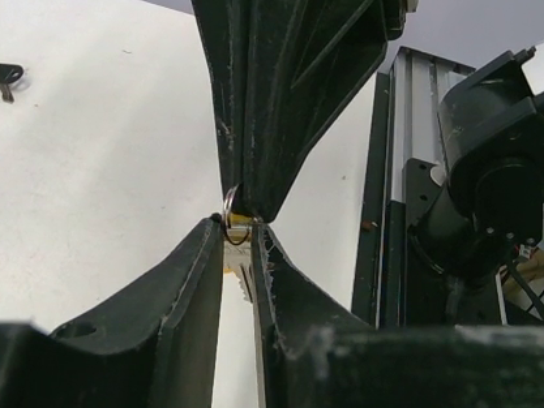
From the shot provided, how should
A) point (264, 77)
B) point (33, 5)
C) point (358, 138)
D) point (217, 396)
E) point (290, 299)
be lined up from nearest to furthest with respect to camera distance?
point (290, 299) < point (264, 77) < point (217, 396) < point (358, 138) < point (33, 5)

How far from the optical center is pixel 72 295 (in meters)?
0.309

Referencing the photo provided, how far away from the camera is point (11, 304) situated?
29.6 centimetres

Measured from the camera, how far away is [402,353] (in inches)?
1.32

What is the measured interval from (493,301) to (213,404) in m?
0.208

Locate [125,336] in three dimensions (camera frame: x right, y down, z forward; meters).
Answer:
(-0.020, 0.018, 0.070)

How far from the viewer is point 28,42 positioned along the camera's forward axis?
46.7 centimetres

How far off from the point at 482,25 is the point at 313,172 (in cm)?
29.6

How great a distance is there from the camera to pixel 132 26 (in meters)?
0.524

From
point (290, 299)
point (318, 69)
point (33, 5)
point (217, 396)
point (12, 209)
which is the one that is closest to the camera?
point (290, 299)

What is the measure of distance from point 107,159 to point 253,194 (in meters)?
0.276

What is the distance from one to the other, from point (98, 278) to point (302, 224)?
5.97 inches

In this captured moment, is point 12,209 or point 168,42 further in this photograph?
point 168,42

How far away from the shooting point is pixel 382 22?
0.541 ft

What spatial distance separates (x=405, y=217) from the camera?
1.344 feet

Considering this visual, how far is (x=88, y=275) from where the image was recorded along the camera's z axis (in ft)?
1.049

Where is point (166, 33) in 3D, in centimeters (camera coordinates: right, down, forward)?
(-11.2, -18.1, 53.0)

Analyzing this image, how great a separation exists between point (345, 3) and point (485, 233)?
0.706ft

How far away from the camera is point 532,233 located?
31.1 centimetres

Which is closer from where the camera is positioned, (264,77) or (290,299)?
(290,299)

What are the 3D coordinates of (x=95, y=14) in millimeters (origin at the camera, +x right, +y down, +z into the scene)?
(-187, -201, 524)

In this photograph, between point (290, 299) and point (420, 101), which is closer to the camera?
point (290, 299)

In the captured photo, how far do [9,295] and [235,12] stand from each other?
24.3 centimetres
